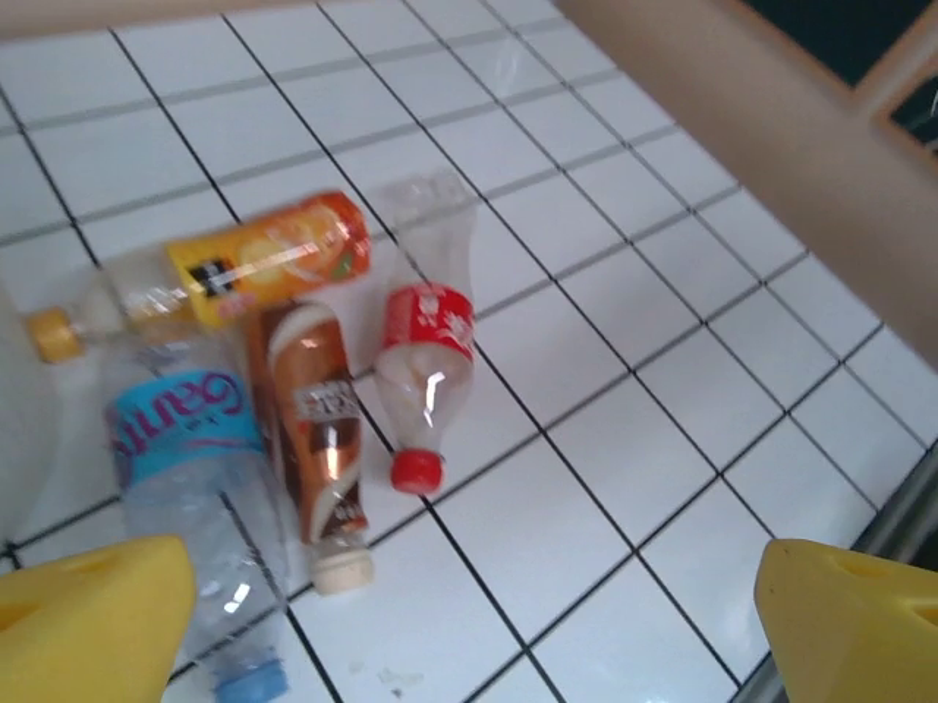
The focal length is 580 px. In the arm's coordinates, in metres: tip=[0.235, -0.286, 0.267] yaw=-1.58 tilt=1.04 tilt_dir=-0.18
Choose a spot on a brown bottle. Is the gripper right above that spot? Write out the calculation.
Brown bottle: pixel (315, 431)
Where the gripper would land: (337, 669)
Error right in the picture ≈ -0.029 m
Error up in the picture ≈ 0.111 m
Picture right, in the arm's axes = (cos(yaw), sin(yaw)) = (cos(-1.58), sin(-1.58)) = (-0.009, -1.000)
Picture up, in the arm's axes = (-sin(yaw), cos(yaw)) = (1.000, -0.009)
Move = error right · picture right + error up · picture up = -0.029 · (-0.009, -1.000) + 0.111 · (1.000, -0.009) = (0.111, 0.028) m
New position = tip + move = (0.235, -0.286) + (0.111, 0.028) = (0.346, -0.258) m
Length of the move = √(0.111² + 0.028²) = 0.114 m
Lined up (within 0.02 m)? 0.114 ≥ 0.02, so no
